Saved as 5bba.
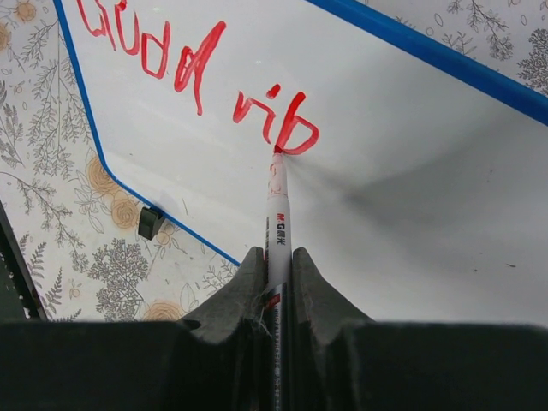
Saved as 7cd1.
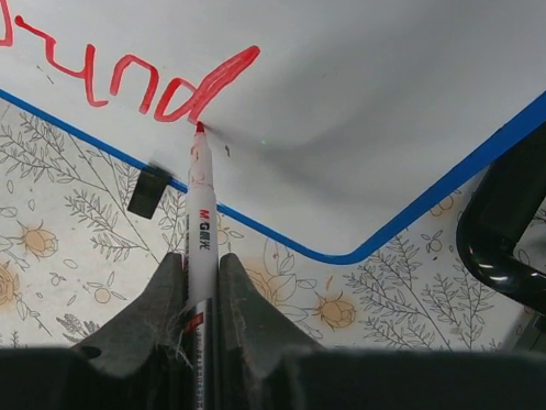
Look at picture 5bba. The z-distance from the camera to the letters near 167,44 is 17.8 cm.
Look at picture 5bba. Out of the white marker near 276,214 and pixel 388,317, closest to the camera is the white marker near 276,214.
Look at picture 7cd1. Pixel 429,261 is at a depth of 27.7 cm.
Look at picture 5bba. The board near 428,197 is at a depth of 15.0 cm.
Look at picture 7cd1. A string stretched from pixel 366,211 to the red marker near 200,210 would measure 8.0 cm.
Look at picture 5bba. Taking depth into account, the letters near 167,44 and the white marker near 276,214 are 10.6 cm apart.
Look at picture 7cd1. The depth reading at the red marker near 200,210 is 13.6 cm.
